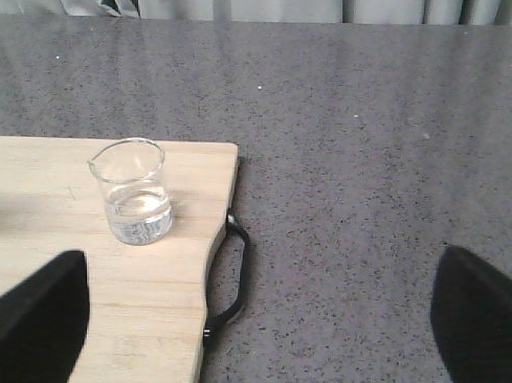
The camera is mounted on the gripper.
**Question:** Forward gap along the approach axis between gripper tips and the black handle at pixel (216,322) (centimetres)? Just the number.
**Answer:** 15.5

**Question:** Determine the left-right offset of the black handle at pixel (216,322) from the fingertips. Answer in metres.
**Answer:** left 0.031

